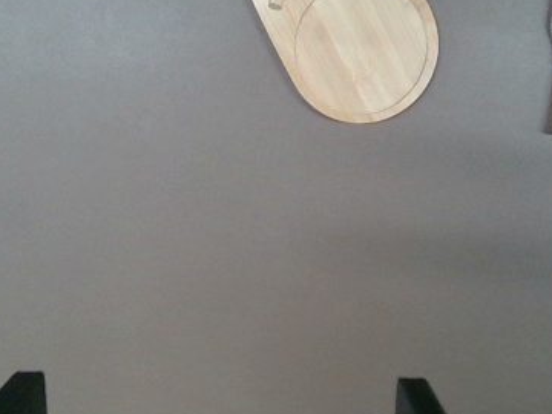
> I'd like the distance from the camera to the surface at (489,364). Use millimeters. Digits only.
606
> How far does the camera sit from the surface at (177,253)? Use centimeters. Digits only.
58.1
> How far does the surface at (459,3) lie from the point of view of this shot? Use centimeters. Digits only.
53.1
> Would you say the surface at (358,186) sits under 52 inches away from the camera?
yes
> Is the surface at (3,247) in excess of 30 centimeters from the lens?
yes
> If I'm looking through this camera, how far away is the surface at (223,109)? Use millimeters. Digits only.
551
